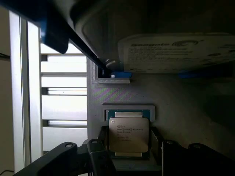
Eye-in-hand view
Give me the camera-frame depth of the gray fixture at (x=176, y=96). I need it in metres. 0.160 metres.
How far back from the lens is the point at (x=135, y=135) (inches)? 5.8 inches.
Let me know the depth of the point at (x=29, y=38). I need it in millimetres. 170 millimetres.
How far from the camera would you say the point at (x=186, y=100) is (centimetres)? 16.0 centimetres.
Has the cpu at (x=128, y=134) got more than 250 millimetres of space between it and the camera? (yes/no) No.
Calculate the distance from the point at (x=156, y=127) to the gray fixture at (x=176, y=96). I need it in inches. 1.6 inches.
